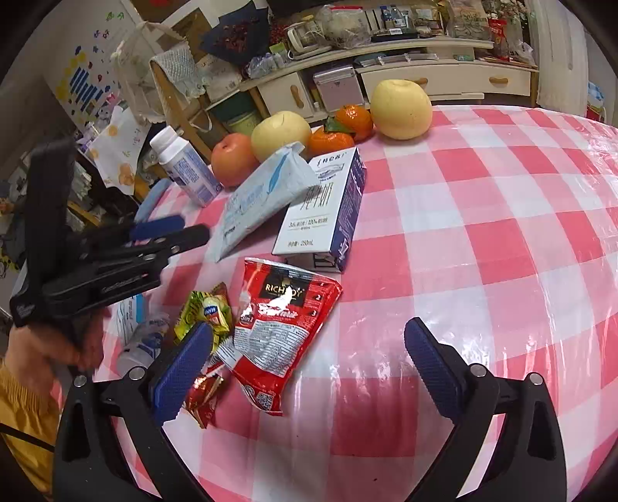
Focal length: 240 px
> Which lies at the greater depth: the pink-and-white checked tablecloth at pixel <483, 239> or the packet at pixel <262, 195>?
packet
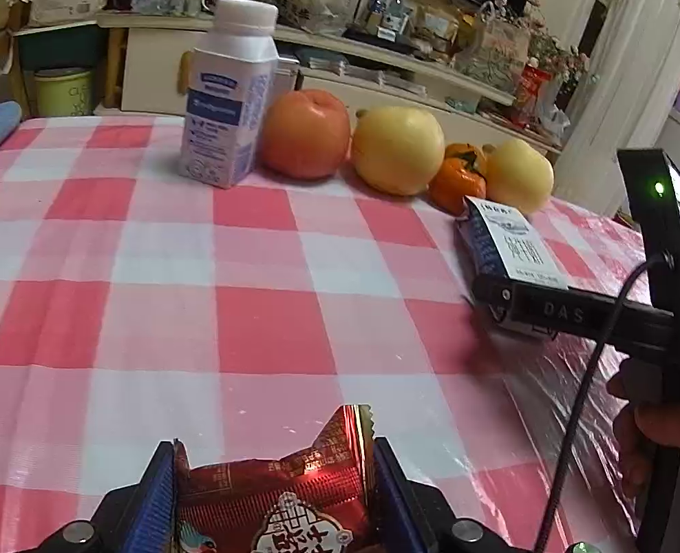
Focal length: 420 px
> Which lies at the greater depth: the point at <539, 100> or the pink-and-white checked tablecloth at pixel <73, 307>?
point at <539, 100>
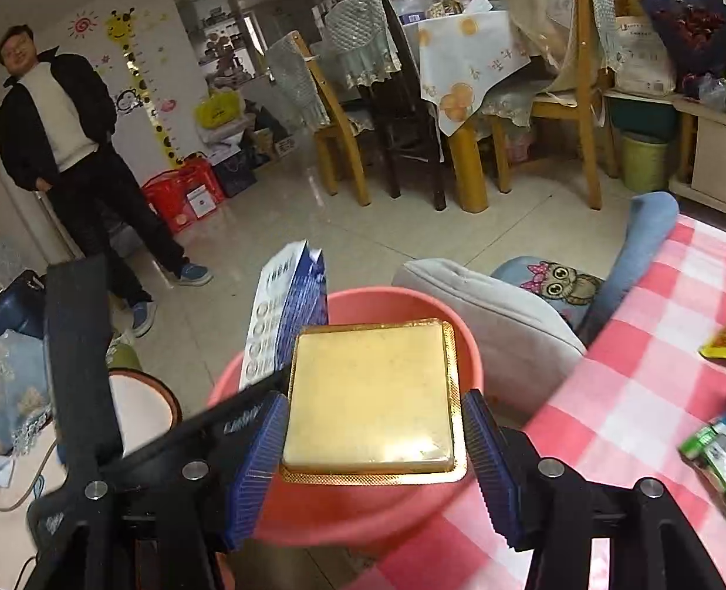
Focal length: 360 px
> Which lies at the greater depth: the gold-rimmed square tray at pixel <372, 398> or the checked tablecloth at pixel <628, 388>?
checked tablecloth
